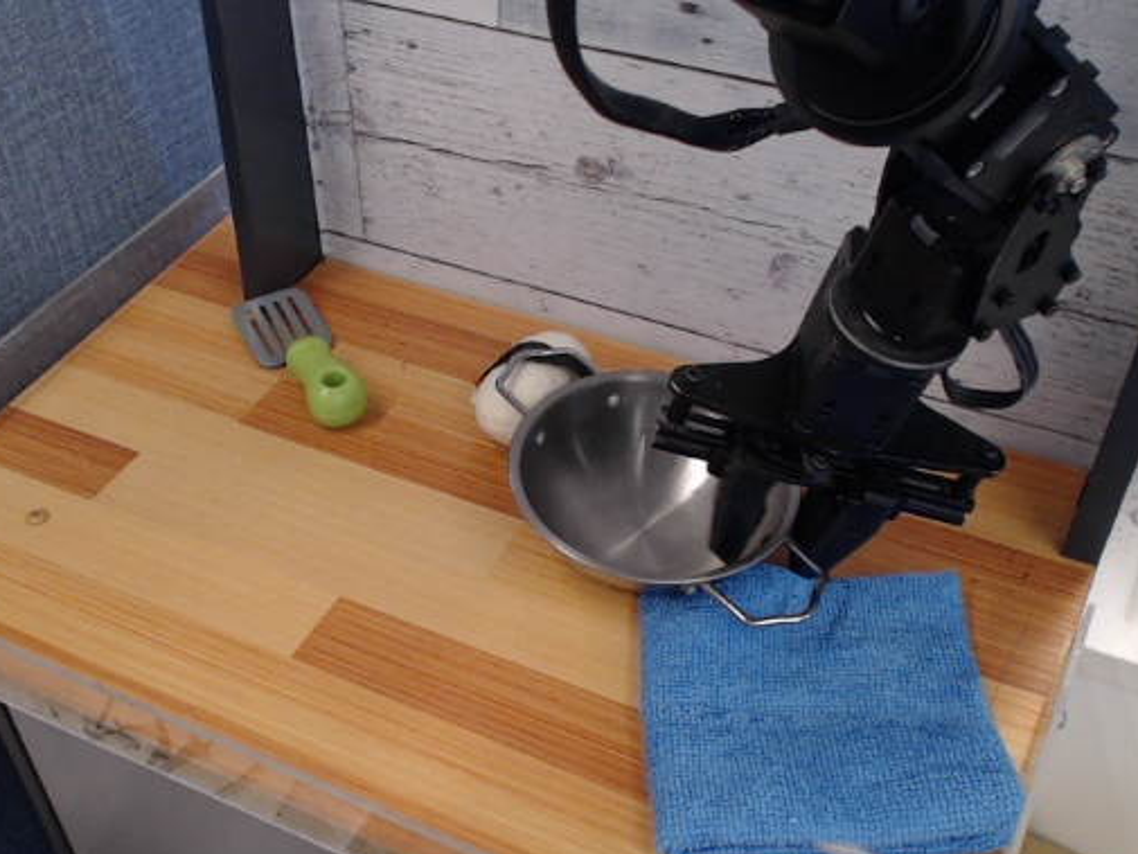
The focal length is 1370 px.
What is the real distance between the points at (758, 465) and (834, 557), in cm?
5.0
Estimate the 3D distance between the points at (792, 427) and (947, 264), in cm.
7.6
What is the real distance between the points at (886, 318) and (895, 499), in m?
0.071
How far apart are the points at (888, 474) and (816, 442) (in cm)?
3.1
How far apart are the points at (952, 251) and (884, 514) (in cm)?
10.3
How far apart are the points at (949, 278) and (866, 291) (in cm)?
2.9
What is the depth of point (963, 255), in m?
0.340
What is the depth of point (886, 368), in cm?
36.7
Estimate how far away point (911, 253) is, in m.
0.352
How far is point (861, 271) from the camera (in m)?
0.368
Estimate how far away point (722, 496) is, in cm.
42.8
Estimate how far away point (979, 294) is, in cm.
35.4
